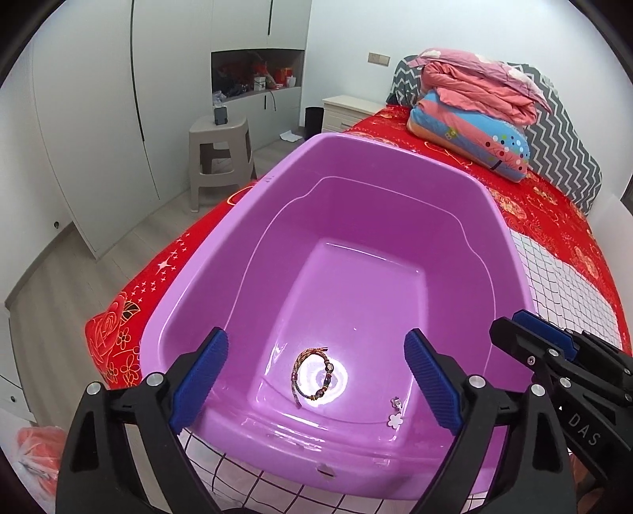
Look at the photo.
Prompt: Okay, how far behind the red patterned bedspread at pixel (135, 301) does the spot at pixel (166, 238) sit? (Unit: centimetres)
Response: 78.1

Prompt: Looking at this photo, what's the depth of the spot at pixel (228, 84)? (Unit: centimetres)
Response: 131.8

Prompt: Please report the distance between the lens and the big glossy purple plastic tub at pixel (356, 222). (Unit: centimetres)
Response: 38.3

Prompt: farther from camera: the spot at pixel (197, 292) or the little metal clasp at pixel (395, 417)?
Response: little metal clasp at pixel (395, 417)

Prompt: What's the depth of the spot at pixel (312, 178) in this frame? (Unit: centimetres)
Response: 29.9

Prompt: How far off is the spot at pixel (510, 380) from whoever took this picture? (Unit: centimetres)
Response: 12.2

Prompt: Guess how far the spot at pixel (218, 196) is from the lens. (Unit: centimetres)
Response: 128.8

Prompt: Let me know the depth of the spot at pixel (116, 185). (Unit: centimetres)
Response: 87.3

